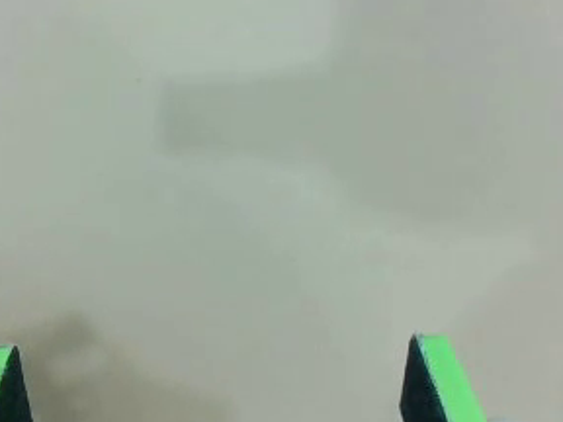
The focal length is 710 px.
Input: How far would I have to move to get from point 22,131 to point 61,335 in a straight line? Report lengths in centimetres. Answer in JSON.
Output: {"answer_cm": 10.1}
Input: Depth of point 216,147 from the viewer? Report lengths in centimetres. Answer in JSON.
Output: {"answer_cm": 29.1}
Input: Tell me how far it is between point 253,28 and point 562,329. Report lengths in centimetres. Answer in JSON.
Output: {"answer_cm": 19.4}
